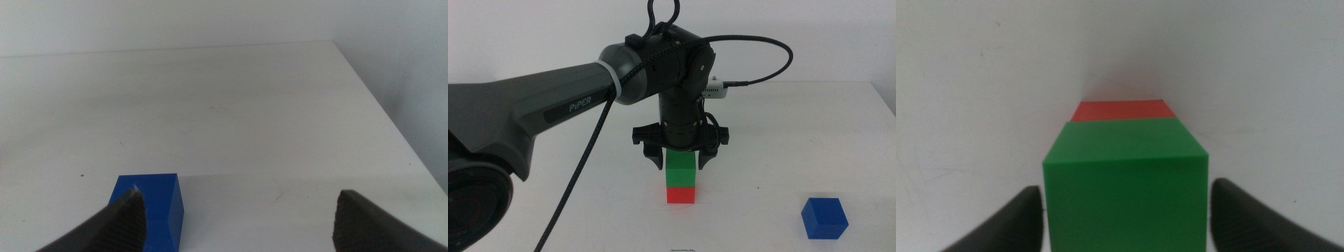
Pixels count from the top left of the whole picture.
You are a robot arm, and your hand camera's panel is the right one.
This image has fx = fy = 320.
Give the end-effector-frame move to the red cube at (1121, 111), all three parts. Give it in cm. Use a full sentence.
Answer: For the tool tip to get to the red cube at (1121, 111), move it 0.3 cm to the left, 2.0 cm up and 5.8 cm forward.
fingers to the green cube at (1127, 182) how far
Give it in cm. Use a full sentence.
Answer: From the end effector fingertips to the green cube at (1127, 182) it is 2.5 cm.
